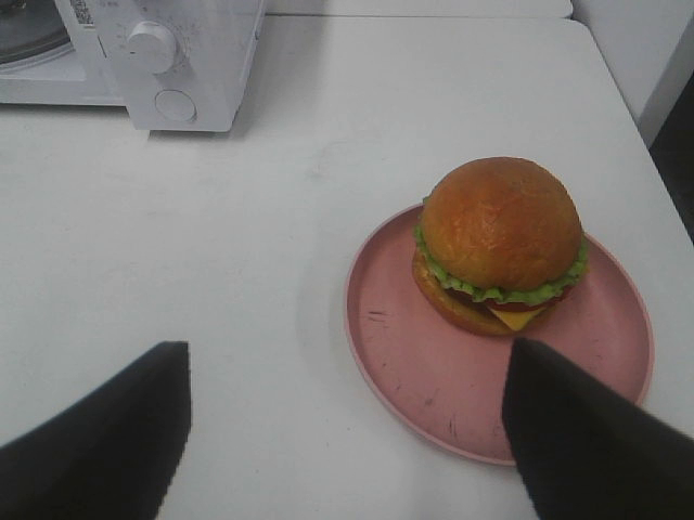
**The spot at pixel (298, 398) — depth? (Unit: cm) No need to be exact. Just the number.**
36

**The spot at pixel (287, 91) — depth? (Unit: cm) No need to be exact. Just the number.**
58

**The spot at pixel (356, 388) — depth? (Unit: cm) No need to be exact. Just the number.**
37

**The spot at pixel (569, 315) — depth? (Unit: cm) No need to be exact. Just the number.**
39

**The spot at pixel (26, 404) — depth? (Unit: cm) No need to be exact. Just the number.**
37

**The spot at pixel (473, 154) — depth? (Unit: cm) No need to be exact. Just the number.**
52

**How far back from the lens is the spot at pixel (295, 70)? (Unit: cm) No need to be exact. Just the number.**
61

